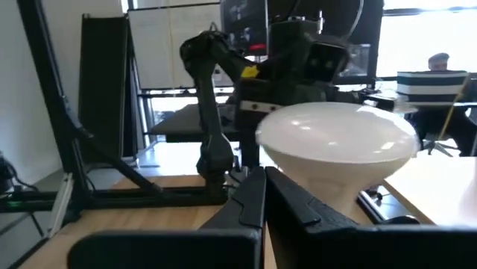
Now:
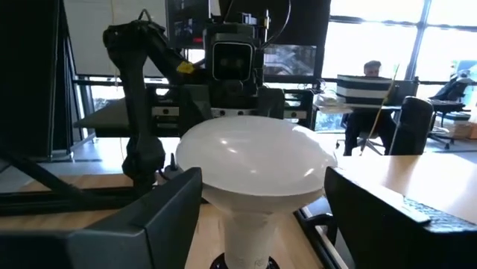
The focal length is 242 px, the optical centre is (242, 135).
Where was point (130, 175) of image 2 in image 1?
[203, 174]
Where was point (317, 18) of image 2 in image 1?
[369, 14]
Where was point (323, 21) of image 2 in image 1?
[376, 16]
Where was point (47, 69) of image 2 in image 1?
[117, 86]
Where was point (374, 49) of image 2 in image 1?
[437, 41]
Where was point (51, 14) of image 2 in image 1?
[121, 38]
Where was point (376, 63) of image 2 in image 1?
[444, 56]
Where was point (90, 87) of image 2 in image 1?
[151, 100]
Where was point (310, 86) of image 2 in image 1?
[364, 86]
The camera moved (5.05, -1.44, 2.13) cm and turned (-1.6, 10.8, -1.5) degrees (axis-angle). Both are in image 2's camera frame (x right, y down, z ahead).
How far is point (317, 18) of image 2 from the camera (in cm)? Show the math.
Same point in image 1: (369, 14)
Lens distortion: small
With the camera's turn undone = (369, 14) rotated by (1.6, -10.8, 1.5) degrees = (320, 18)
Shift in x = 320 − 317 = 3 px, too small to triangulate
Depth ≈ 310.1 cm
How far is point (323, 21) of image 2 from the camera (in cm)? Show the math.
Same point in image 1: (376, 16)
Lens distortion: small
With the camera's turn undone = (376, 16) rotated by (1.6, -10.8, 1.5) degrees = (326, 20)
Shift in x = 326 − 323 = 3 px, too small to triangulate
Depth ≈ 312.3 cm
